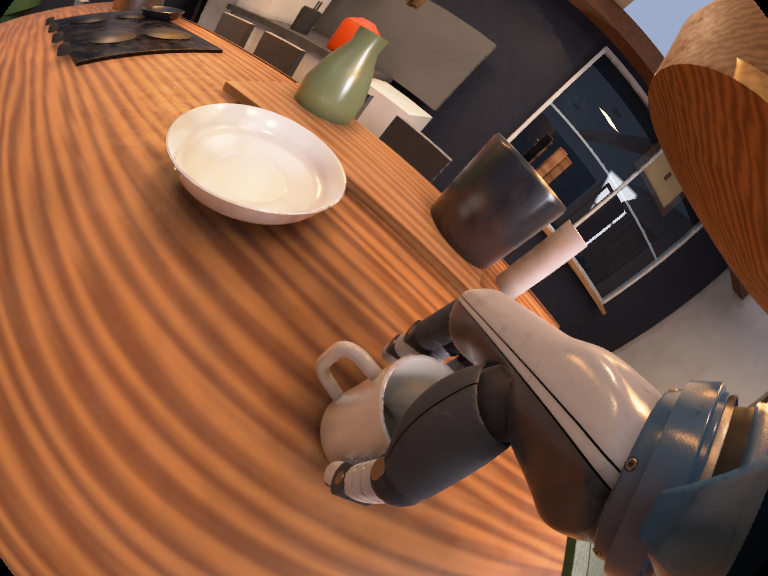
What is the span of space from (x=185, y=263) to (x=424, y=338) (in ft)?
0.733

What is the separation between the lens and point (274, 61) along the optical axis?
1.090 m

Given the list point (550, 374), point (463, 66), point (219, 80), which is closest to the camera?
point (550, 374)

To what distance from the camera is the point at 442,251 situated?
48.1cm

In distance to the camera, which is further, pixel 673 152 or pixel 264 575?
pixel 673 152

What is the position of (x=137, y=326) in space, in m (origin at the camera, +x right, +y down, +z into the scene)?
(-0.196, 0.031, 0.163)

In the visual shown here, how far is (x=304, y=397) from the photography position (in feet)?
0.737

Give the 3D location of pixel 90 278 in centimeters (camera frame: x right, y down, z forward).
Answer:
(-24.9, -0.8, 14.7)

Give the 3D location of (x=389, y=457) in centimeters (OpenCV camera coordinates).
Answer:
(0.2, 7.6, 11.1)

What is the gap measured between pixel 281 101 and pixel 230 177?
300 millimetres

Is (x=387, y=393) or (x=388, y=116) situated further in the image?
(x=388, y=116)

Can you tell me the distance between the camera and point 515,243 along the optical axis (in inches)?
19.06

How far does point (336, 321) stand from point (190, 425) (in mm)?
177

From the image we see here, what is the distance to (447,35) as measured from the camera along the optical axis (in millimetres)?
1485

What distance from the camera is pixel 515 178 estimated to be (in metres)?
0.400

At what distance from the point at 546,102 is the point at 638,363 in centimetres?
275.3

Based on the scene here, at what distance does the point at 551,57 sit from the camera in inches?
56.34

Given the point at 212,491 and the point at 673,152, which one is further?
the point at 673,152

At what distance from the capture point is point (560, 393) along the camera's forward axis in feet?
0.225

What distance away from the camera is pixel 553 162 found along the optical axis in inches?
15.86

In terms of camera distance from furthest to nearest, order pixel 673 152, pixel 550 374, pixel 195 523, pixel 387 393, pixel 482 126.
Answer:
pixel 482 126
pixel 673 152
pixel 387 393
pixel 195 523
pixel 550 374

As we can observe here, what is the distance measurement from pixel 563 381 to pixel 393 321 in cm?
27.7

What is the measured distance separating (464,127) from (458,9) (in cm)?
111.1
